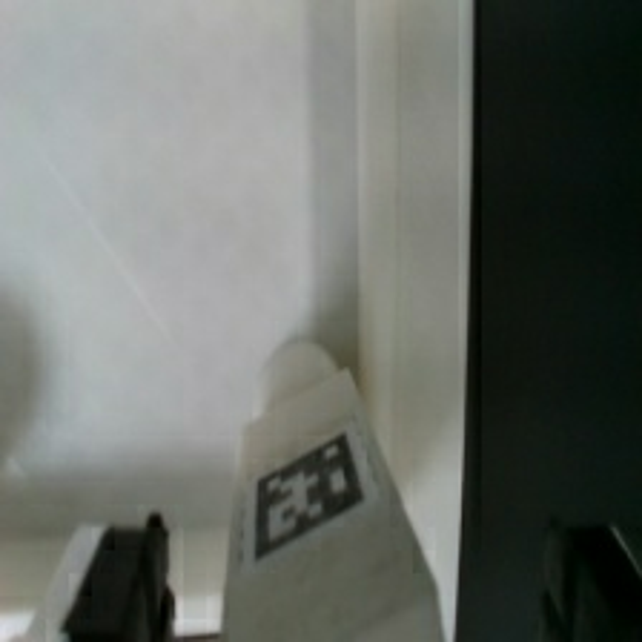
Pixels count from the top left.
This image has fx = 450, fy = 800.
> Depth reading at the spot at pixel (500, 457)?
Approximately 165 mm.
> Looking at this photo, is the spot at pixel (523, 531) or the spot at pixel (299, 557) farther from where the picture was taken?
The spot at pixel (523, 531).
> At what distance from the camera does the spot at pixel (471, 419) appear?
Approximately 162 mm.
> Camera distance of the spot at pixel (147, 394)?
Approximately 144 mm.
> Next, the distance between the spot at pixel (471, 419) and the spot at pixel (147, 394).
Approximately 110 mm.
> Is distance camera to the spot at pixel (190, 428) smaller than 80 mm?
No.
